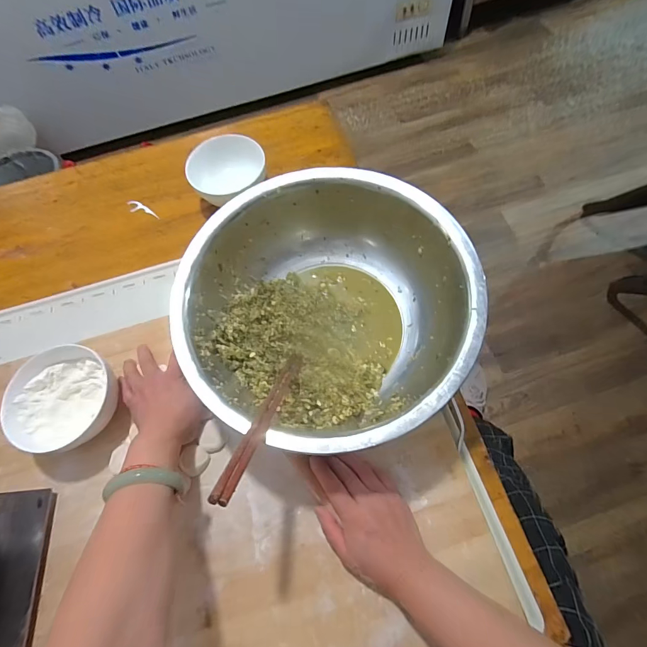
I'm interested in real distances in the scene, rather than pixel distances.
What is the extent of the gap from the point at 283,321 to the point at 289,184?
0.592 feet

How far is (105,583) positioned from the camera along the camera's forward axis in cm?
26.7

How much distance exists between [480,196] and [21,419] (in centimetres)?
136.4

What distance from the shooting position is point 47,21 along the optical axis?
1.04m

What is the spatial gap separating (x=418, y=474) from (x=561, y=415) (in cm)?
76.1

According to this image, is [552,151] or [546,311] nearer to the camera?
[546,311]

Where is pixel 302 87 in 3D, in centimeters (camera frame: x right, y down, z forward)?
(-8.5, -95.2, 148.1)

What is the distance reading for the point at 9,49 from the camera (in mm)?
1080

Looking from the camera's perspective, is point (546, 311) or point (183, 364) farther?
point (546, 311)

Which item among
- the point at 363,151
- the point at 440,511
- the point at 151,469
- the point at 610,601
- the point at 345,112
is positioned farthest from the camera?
the point at 345,112

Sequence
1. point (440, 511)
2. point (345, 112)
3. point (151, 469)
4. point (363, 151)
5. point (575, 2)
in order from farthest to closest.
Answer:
1. point (575, 2)
2. point (345, 112)
3. point (363, 151)
4. point (440, 511)
5. point (151, 469)

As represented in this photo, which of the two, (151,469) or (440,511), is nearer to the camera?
(151,469)

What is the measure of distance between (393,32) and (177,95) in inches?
34.10

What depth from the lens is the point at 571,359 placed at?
3.393ft

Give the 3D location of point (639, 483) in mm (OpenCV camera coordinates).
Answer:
(779, 393, 903)

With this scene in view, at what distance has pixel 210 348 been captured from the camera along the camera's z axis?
0.43 metres

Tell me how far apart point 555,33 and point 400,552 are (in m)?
2.18

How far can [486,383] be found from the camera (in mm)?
978

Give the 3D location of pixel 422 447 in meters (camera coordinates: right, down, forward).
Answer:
(0.122, 0.152, 0.451)

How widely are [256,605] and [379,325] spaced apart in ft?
1.17

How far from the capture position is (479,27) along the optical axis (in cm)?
165.0

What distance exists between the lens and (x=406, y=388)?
1.460 ft

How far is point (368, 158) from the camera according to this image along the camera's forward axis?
4.309 ft
